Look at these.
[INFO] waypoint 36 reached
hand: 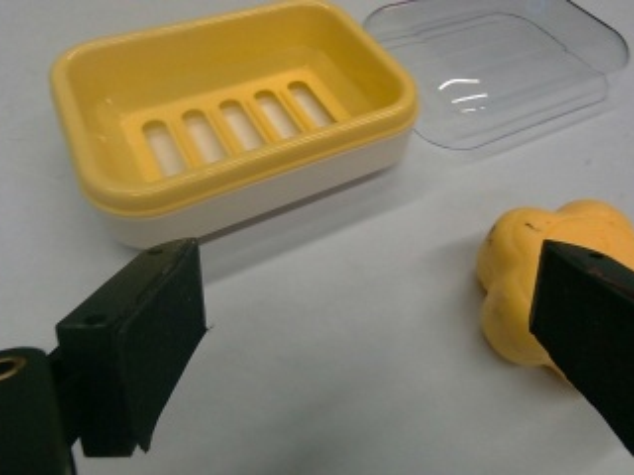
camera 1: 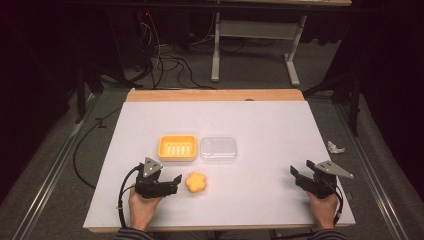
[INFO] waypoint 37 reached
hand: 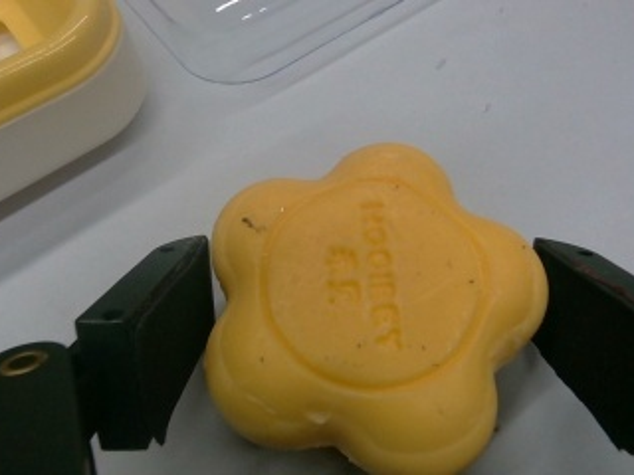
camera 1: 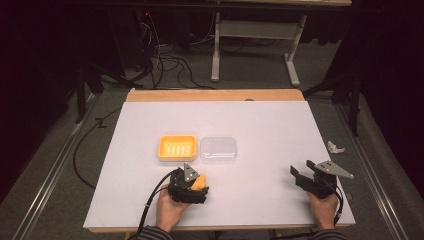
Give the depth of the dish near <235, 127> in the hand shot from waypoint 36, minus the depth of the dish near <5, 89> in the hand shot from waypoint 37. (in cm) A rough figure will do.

10 centimeters

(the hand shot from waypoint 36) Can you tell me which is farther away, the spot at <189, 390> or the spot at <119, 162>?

the spot at <119, 162>

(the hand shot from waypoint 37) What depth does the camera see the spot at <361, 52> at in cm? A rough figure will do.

14 centimeters

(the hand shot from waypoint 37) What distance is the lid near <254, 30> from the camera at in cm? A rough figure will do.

15 centimeters

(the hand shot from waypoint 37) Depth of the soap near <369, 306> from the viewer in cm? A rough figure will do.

7 centimeters

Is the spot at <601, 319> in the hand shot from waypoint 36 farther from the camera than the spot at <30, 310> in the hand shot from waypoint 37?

no

